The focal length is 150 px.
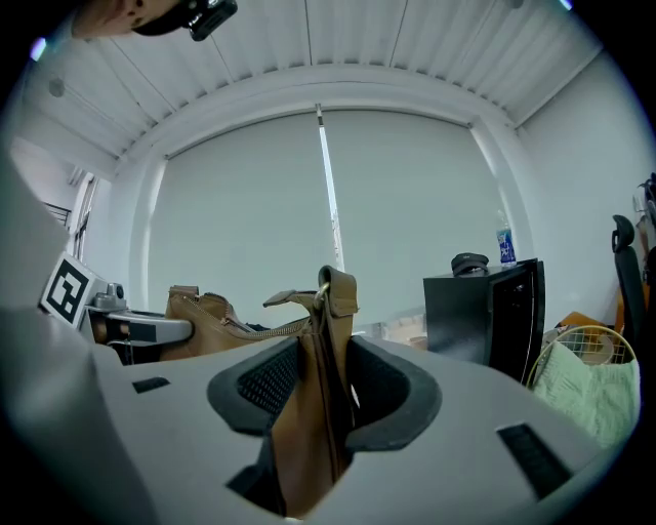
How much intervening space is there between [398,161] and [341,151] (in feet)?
1.45

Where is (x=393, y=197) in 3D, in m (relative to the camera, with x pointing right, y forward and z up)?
(0.462, 0.983, 0.421)

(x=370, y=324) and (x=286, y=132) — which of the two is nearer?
(x=370, y=324)

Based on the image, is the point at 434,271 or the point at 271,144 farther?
the point at 271,144

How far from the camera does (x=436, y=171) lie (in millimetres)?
1004

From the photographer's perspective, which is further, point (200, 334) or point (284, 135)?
point (284, 135)

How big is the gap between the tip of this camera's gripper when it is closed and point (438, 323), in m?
0.74

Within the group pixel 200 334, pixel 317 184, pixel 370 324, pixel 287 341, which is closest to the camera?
pixel 287 341

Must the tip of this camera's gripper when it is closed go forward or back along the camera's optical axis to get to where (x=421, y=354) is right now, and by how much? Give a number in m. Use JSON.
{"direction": "back", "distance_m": 0.039}

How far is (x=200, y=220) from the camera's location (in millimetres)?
987

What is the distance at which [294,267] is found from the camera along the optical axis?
0.96 meters

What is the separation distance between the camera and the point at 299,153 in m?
1.03

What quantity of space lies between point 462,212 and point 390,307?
37.83 inches

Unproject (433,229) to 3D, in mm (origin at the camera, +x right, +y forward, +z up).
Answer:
(754, 955, 202)

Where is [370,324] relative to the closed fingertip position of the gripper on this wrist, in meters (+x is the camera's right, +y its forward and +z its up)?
(0.281, 0.792, -0.366)

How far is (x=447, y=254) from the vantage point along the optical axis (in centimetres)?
93.5

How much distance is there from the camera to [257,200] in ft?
3.28

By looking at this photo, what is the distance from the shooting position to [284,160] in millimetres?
1028

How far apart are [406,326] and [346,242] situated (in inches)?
36.52

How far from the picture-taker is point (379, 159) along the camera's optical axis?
40.08 inches

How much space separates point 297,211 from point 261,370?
1.01m

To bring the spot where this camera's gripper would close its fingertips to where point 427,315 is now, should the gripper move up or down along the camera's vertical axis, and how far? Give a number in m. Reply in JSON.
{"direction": "down", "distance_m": 0.231}

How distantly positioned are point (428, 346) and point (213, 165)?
198.5 centimetres

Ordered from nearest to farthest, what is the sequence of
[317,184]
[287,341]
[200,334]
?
[287,341] → [200,334] → [317,184]

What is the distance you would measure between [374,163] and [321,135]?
0.49 meters

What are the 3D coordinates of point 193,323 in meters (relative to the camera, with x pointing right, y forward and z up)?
(-0.164, 0.145, -0.081)

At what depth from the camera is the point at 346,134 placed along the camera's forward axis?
3.436ft
